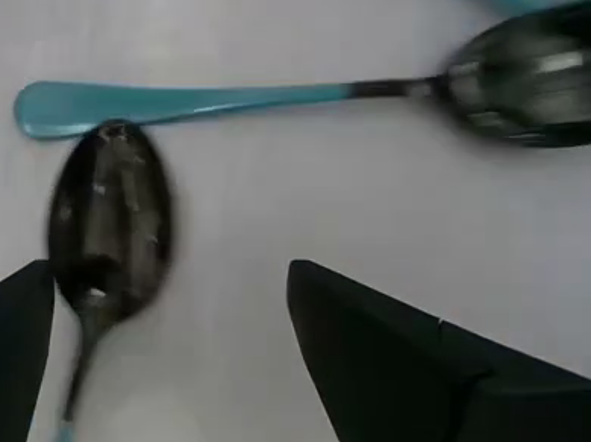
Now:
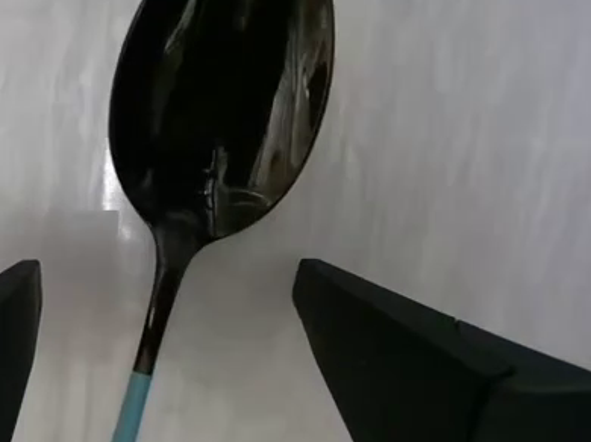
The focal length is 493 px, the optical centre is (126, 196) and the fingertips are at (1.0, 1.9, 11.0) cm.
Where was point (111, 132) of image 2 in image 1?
[45, 240]
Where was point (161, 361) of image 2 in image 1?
[86, 416]
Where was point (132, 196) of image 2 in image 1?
[62, 289]
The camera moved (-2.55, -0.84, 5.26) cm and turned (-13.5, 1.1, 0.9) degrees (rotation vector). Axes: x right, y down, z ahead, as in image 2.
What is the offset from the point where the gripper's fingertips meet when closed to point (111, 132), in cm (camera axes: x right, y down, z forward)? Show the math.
Same point in image 1: (45, 240)
Lens distortion: small
With the camera's turn undone = (45, 240) rotated by (13.5, -1.1, -0.9) degrees = (34, 125)
Disparity in x = 34 − 111 = -77 px
Pixels from centre = 34 − 126 = -92 px
Depth = (focal length × move right − pixels from centre × move ahead) ÷ disparity = (493 × (-2.55) − (-92) × 5.26) ÷ (-77) = (-1257.15 − (-483.92)) ÷ (-77) = -773.23 ÷ (-77) = 10.0 cm
Right of the camera = (x − centre x) × depth ÷ focal length = (111 − 126) × 10.0 ÷ 493 = -0.3 cm
Down from the camera = (y − centre y) × depth ÷ focal length = (132 − 196) × 10.0 ÷ 493 = -1.3 cm
From the fingertips = (right, down, depth) − fingertips = (-0.3, -1.3, 10.0) − (1.0, 1.9, 11.0) = (-1.3, -3.2, -1.0) cm
Between the fingers? no
